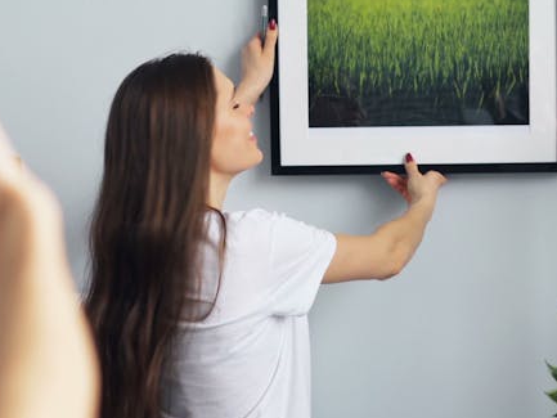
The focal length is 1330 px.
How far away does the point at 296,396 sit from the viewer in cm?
222

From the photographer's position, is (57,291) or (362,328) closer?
(57,291)

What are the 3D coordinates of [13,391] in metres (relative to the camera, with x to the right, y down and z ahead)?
(-0.12, 0.08, 0.61)

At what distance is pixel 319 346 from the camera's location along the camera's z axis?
2.59 meters

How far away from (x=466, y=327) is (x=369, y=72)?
0.52 metres

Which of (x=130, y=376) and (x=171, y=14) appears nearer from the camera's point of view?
(x=130, y=376)

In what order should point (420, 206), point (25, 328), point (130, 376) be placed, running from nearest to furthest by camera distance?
1. point (25, 328)
2. point (130, 376)
3. point (420, 206)

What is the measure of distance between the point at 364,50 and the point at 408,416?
0.70 m

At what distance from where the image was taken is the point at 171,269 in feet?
6.63

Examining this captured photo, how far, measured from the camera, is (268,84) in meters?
2.51

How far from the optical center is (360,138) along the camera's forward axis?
255cm

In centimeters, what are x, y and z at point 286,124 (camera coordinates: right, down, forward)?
(1, -16, 255)

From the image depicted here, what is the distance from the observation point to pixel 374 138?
2.54m

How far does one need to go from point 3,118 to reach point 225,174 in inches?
21.8

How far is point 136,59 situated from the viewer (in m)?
2.56

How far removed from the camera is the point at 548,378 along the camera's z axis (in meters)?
2.57

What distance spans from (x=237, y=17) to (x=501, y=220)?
627 millimetres

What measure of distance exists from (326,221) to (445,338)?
1.04 feet

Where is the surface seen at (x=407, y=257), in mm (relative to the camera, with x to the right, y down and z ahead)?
(229, 88, 2434)

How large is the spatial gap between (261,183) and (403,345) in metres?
0.41

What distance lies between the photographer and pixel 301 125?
2.55m

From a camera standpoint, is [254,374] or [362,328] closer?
[254,374]

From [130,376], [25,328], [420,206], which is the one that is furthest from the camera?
[420,206]
